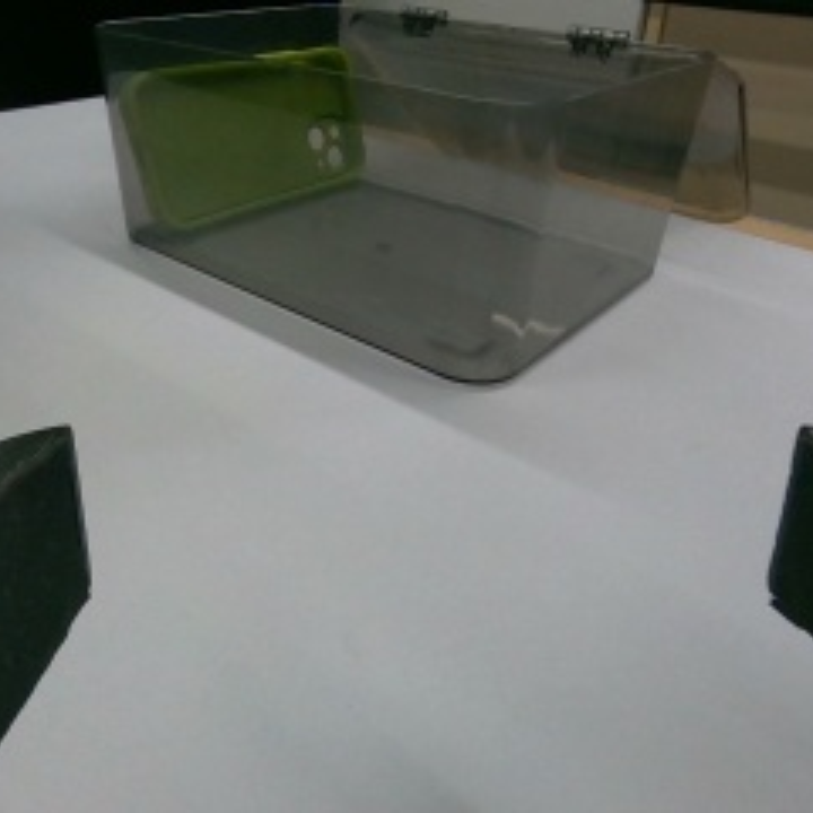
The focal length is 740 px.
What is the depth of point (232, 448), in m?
0.23
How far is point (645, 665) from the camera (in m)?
0.17
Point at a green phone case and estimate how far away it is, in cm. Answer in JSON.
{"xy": [245, 137], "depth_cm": 28.2}
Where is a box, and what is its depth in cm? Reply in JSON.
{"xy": [404, 167], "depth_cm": 24.2}
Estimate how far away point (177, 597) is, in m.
0.18
